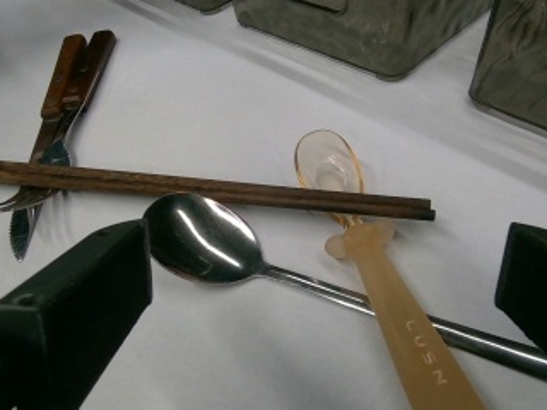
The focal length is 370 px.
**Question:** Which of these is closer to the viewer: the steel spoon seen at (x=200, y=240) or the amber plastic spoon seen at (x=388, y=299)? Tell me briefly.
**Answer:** Should be the amber plastic spoon.

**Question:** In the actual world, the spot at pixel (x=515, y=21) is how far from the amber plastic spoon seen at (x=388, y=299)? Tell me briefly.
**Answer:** That's roughly 12 centimeters.

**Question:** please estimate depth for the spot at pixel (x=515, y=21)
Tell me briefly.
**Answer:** 15 centimeters.

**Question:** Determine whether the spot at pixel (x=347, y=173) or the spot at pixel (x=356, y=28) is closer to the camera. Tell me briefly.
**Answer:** The spot at pixel (x=347, y=173) sits closer.

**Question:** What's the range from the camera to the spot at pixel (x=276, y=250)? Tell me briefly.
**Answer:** The camera is 15 centimeters from the spot at pixel (x=276, y=250).

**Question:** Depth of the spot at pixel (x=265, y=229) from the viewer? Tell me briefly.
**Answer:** Maybe 16 centimeters.

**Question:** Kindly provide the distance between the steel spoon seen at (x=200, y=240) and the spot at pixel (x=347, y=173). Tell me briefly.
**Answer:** About 7 centimeters apart.

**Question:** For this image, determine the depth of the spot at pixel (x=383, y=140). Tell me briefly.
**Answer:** 18 centimeters from the camera.

